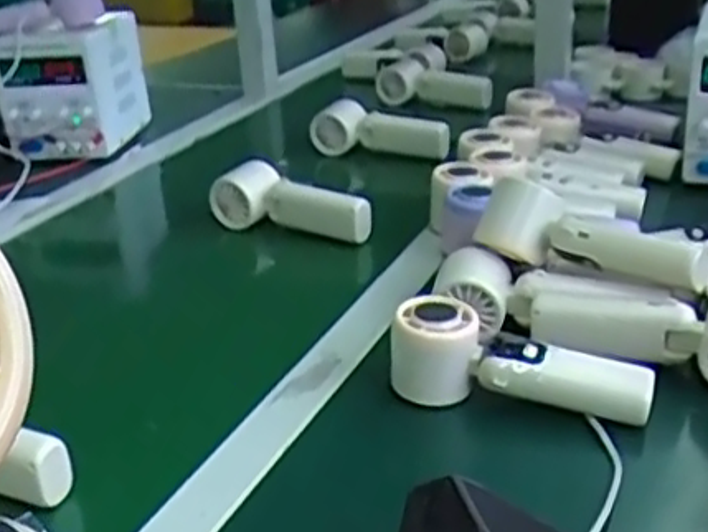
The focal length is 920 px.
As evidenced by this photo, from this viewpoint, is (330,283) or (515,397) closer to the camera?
(515,397)

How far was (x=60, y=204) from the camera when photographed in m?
1.022

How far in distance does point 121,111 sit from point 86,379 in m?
0.387

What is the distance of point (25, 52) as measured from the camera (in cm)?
111.6

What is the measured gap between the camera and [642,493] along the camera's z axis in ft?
1.672

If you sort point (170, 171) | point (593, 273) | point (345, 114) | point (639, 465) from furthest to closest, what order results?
point (170, 171)
point (345, 114)
point (593, 273)
point (639, 465)

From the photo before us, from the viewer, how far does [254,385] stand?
0.999m

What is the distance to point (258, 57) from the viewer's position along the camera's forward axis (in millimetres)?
1470

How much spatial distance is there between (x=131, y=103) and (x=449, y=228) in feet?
1.931

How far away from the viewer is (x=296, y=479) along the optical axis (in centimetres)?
60.6

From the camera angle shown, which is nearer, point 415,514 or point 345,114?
point 415,514

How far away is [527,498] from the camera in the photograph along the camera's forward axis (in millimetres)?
572

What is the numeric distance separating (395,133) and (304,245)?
0.864 ft

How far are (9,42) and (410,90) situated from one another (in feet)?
1.935

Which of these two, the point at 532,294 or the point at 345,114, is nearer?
the point at 532,294

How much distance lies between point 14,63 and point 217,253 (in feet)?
1.346

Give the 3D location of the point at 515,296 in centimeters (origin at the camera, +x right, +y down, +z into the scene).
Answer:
(11.6, 2.2, 66.3)

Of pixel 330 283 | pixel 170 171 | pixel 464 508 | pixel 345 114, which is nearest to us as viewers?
pixel 464 508

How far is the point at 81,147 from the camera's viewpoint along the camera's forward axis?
3.838 feet

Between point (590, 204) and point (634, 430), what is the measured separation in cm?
33.1

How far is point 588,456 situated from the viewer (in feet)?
1.834

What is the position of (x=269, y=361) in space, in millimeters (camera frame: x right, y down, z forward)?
(-90, 101, 984)

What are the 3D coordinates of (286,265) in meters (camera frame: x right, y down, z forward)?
(-0.068, -0.001, 0.932)
